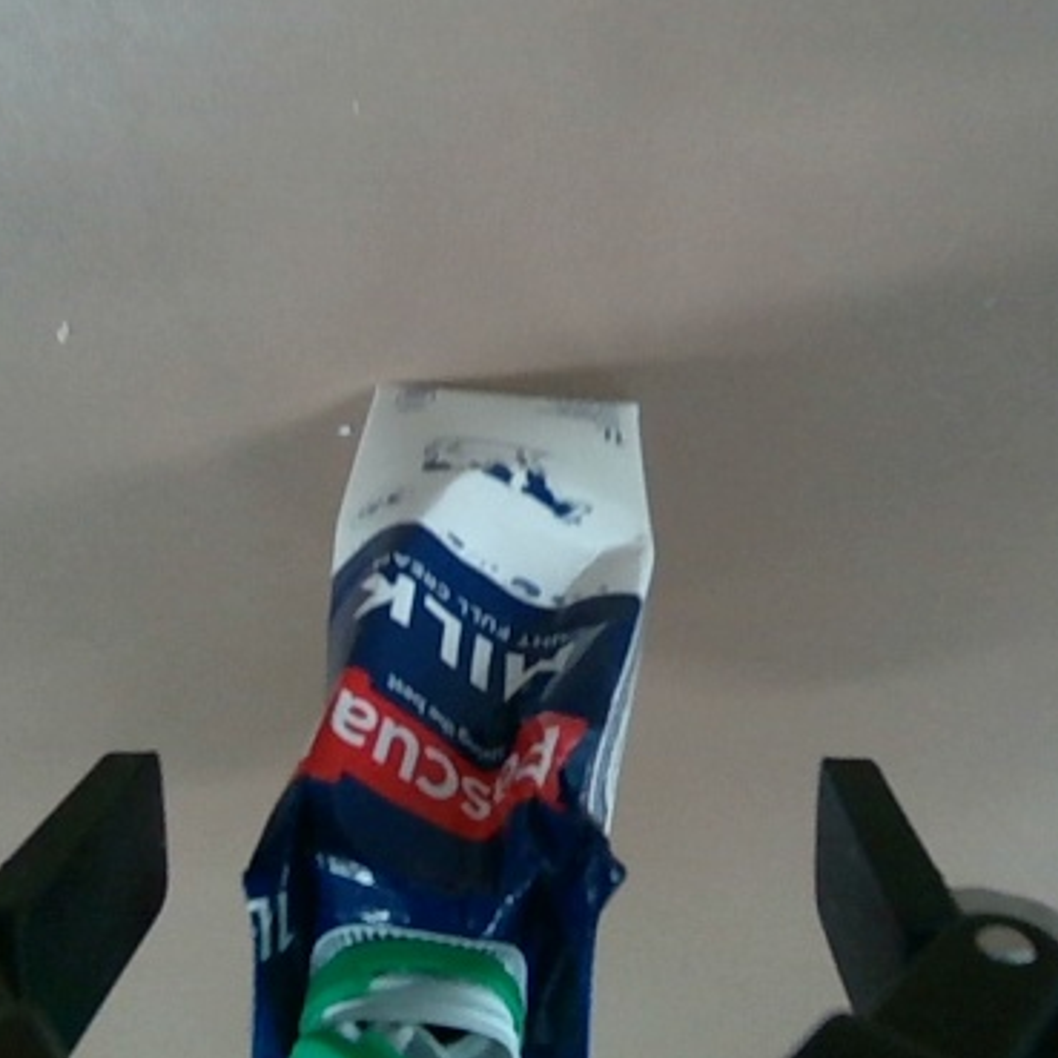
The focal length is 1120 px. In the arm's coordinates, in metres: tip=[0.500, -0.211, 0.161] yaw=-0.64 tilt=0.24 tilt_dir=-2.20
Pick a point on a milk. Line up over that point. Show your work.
Milk: at (483, 709)
Where the gripper would land: (489, 822)
Error right in the image ≈ -0.002 m
Error up in the image ≈ 0.008 m
Image right, in the arm's axes = (cos(yaw), sin(yaw)) = (cos(-0.64), sin(-0.64)) = (0.802, -0.597)
Image up, in the arm's axes = (-sin(yaw), cos(yaw)) = (0.597, 0.802)
Move = error right × image right + error up × image up = -0.002 × (0.802, -0.597) + 0.008 × (0.597, 0.802) = (0.003, 0.008) m
New position = tip + move = (0.500, -0.211) + (0.003, 0.008) = (0.503, -0.203) m
Length of the move = √(0.003² + 0.008²) = 0.009 m
Lined up before the move (within 0.02 m)? 0.009 < 0.02, so yes
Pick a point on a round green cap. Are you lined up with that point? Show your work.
Round green cap: at (411, 1019)
Where the gripper would land: (489, 822)
Error right in the image ≈ -0.009 m
Error up in the image ≈ -0.005 m
Image right, in the arm's axes = (cos(yaw), sin(yaw)) = (cos(-0.64), sin(-0.64)) = (0.802, -0.597)
Image up, in the arm's axes = (-sin(yaw), cos(yaw)) = (0.597, 0.802)
Move = error right × image right + error up × image up = -0.009 × (0.802, -0.597) + (-0.005) × (0.597, 0.802) = (-0.010, 0.001) m
New position = tip + move = (0.500, -0.211) + (-0.010, 0.001) = (0.490, -0.210) m
Length of the move = √((-0.010)² + 0.001²) = 0.010 m
Lined up (within 0.02 m)? 0.010 < 0.02, so yes
